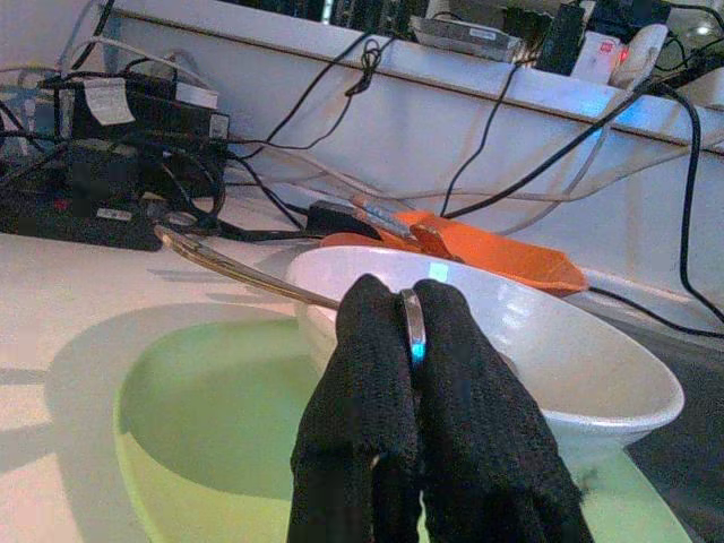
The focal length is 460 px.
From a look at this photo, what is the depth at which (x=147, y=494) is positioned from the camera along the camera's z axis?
14.6 cm

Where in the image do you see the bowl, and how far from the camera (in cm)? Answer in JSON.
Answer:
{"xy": [532, 341], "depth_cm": 25.2}

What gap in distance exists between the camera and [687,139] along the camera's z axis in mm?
475

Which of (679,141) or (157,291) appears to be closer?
(157,291)

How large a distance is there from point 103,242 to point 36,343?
0.16 m

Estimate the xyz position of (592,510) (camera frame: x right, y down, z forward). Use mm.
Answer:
(97, 103, 196)

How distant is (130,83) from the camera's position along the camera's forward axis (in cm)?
51.3

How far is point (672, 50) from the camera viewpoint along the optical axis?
0.53 metres

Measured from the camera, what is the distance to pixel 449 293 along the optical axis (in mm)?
90

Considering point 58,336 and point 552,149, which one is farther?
point 552,149

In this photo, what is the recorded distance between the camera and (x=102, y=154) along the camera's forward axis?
1.129ft

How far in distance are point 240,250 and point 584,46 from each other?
0.47 meters

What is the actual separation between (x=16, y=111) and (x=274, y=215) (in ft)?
1.04

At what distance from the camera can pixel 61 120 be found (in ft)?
1.79

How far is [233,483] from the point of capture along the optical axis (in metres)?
0.16

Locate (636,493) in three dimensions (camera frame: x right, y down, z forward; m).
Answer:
(0.121, 0.100, 0.205)

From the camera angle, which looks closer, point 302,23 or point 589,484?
point 589,484

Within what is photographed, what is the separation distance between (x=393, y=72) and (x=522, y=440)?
550 millimetres
